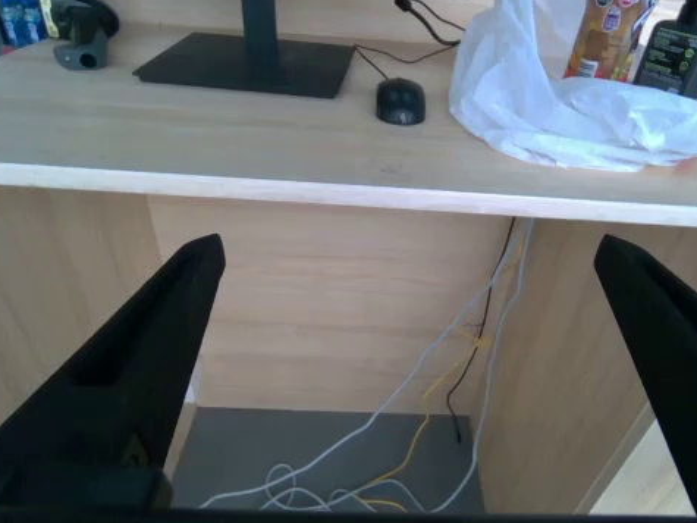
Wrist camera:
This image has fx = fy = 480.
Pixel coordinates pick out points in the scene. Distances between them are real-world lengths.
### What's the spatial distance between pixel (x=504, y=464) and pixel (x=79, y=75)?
roughly 98.6 cm

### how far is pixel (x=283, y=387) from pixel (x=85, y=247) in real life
roughly 63.6 cm

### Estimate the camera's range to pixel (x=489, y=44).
roughly 48.6 cm

